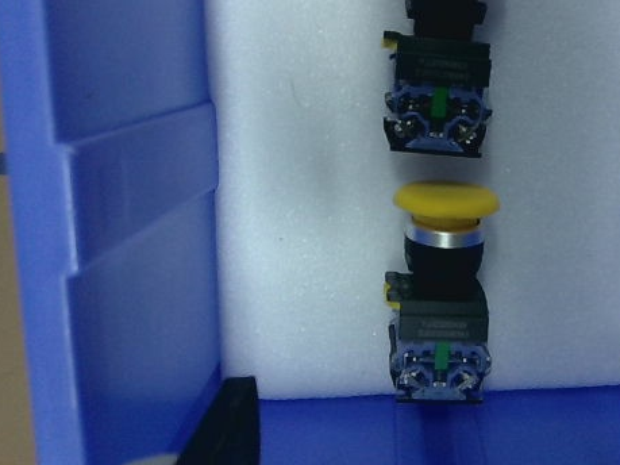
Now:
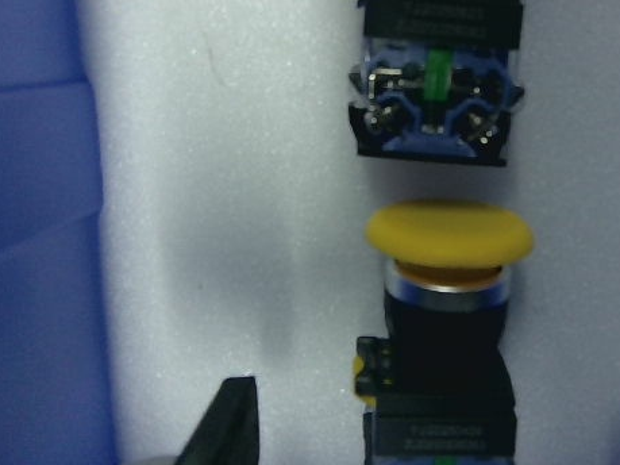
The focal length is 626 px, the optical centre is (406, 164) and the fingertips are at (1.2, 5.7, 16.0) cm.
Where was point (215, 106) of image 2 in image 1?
[294, 119]
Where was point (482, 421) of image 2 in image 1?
[467, 319]
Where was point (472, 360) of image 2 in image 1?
[460, 280]
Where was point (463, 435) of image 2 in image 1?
[455, 328]
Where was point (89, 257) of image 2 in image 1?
[208, 219]
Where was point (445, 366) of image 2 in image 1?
[443, 284]
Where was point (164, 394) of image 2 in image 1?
[253, 312]
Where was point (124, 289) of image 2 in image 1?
[230, 241]
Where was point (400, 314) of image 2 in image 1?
[414, 250]
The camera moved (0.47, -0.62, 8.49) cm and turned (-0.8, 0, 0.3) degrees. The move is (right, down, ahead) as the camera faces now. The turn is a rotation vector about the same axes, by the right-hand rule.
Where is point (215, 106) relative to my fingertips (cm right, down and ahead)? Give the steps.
In image 1: (294, 119)
Lens distortion: small
Without the rotation = (294, 119) rotated by (0.8, 0, -0.3) degrees = (294, 111)
Shift in x = 294 - 215 = 79 px
Pixels from centre = 294 - 406 = -112 px
Depth = (focal length * move right - pixels from centre * move ahead) / shift = (626 * 0.47 - (-112) * 8.49) / 79 = (294.22 - (-950.88)) / 79 = 1245.1 / 79 = 15.8 cm
Right of the camera = (x - centre x) * depth / focal length = (215 - 406) * 15.8 / 626 = -4.8 cm
Down from the camera = (y - centre y) * depth / focal length = (106 - 164) * 15.8 / 626 = -1.5 cm
Offset = (right, down, depth) - fingertips = (-4.8, -1.5, 15.8) - (1.2, 5.7, 16.0) = (-6.0, -7.2, -0.2) cm
Is that point where the fingertips would close? no
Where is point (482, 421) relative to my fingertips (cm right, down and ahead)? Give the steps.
In image 1: (467, 319)
Lens distortion: small
Without the rotation = (467, 319) rotated by (0.8, 0, -0.3) degrees = (468, 309)
Shift in y = 309 - 421 = -112 px
Pixels from centre = 309 - 164 = 145 px
Depth = (focal length * move down - pixels from centre * move ahead) / shift = (626 * (-0.62) - 145 * 8.49) / (-112) = (-388.12 - 1231.05) / (-112) = -1619.17 / (-112) = 14.5 cm
Right of the camera = (x - centre x) * depth / focal length = (482 - 406) * 14.5 / 626 = 1.8 cm
Down from the camera = (y - centre y) * depth / focal length = (421 - 164) * 14.5 / 626 = 6.0 cm
Offset = (right, down, depth) - fingertips = (1.8, 6.0, 14.5) - (1.2, 5.7, 16.0) = (0.6, 0.3, -1.5) cm
Is that point where the fingertips would close? yes
